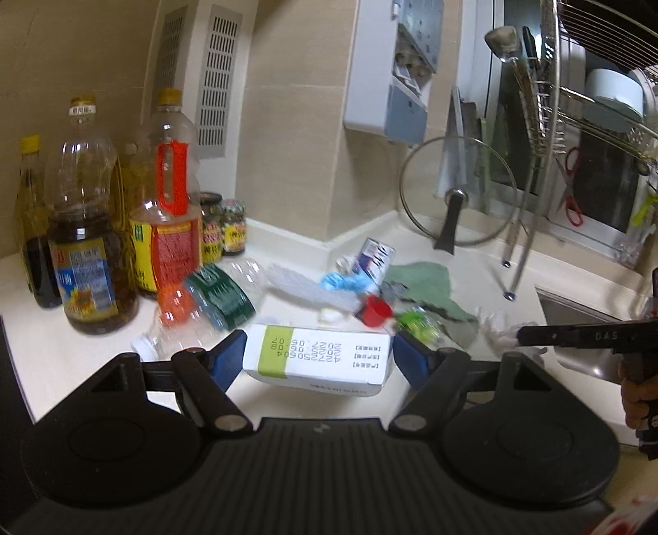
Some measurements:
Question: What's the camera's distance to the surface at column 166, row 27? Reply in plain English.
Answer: Around 40.0 cm.

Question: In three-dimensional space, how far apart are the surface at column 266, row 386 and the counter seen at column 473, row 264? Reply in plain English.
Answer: I'd say 65.1 cm.

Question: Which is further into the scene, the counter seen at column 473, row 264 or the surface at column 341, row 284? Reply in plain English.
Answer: The counter seen at column 473, row 264 is further.

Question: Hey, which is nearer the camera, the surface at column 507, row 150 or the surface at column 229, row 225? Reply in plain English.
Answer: Pretty sure it's the surface at column 229, row 225.

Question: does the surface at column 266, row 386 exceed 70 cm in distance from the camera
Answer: No.

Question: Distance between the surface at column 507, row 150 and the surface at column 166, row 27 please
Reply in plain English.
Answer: About 103.1 cm apart.

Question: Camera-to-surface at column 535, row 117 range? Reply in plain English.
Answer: Maybe 48.2 cm.

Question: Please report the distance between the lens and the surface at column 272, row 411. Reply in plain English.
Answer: 27.4 cm, roughly.

